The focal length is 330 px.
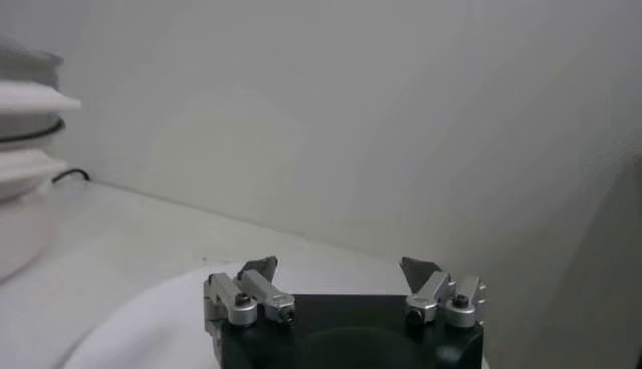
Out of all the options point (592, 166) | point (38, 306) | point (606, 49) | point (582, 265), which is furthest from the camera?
point (582, 265)

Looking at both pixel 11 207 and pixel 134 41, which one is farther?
pixel 134 41

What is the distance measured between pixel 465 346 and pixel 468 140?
1.474 feet

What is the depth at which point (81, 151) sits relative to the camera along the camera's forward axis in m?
0.597

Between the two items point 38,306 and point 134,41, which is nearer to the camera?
point 38,306

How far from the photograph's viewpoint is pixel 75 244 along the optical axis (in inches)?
16.48

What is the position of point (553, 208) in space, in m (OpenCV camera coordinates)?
(0.383, 0.037, 0.546)

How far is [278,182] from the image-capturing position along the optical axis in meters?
0.572

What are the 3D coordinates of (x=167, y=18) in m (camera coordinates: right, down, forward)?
(-0.255, -0.271, 0.527)

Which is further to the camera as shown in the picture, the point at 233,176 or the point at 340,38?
the point at 233,176

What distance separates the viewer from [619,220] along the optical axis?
542mm

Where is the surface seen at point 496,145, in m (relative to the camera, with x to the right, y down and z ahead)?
(0.274, -0.064, 0.523)

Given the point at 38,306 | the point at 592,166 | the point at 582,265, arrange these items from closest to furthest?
1. the point at 38,306
2. the point at 592,166
3. the point at 582,265

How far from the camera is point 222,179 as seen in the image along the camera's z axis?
0.581 metres

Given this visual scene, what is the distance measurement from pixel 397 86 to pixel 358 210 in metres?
0.213

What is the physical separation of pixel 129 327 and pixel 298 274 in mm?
228

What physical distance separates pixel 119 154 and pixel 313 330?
0.592m

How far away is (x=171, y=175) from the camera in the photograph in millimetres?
590

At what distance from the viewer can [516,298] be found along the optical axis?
600 millimetres

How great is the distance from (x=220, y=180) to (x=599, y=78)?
24.40 inches

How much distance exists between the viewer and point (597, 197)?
0.535 meters

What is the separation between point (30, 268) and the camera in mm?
359

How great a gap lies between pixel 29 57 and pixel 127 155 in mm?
316
